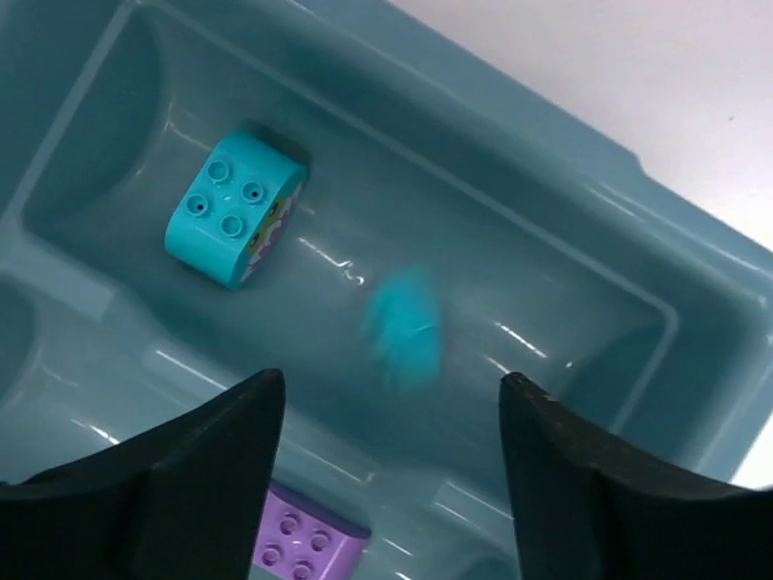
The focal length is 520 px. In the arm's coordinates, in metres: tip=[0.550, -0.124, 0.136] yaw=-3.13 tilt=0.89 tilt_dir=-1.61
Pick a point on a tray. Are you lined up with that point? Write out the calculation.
Tray: at (701, 250)
Spot straight below the gripper: (381, 360)
Offset right in the image ≈ 0.099 m
Offset up in the image ≈ 0.042 m
Image right, in the arm's axes = (cos(yaw), sin(yaw)) = (cos(-3.13), sin(-3.13)) = (-1.000, -0.012)
Image up, in the arm's axes = (-sin(yaw), cos(yaw)) = (0.012, -1.000)
Move = offset right × image right + offset up × image up = 0.099 × (-1.000, -0.012) + 0.042 × (0.012, -1.000) = (-0.098, -0.043) m
Target = tip + move = (0.550, -0.124) + (-0.098, -0.043) = (0.452, -0.167) m
Distance to move = √((-0.098)² + (-0.043)²) = 0.107 m
Lined up (within 0.02 m)? 0.107 ≥ 0.02, so no
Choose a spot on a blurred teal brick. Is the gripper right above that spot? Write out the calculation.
Blurred teal brick: at (405, 339)
Spot straight below the gripper: (381, 360)
Offset right in the image ≈ 0.010 m
Offset up in the image ≈ 0.010 m
Image right, in the arm's axes = (cos(yaw), sin(yaw)) = (cos(-3.13), sin(-3.13)) = (-1.000, -0.012)
Image up, in the arm's axes = (-sin(yaw), cos(yaw)) = (0.012, -1.000)
Move = offset right × image right + offset up × image up = 0.010 × (-1.000, -0.012) + 0.010 × (0.012, -1.000) = (-0.010, -0.010) m
Target = tip + move = (0.550, -0.124) + (-0.010, -0.010) = (0.540, -0.134) m
Distance to move = √((-0.010)² + (-0.010)²) = 0.014 m
Lined up (within 0.02 m)? 0.014 < 0.02, so yes
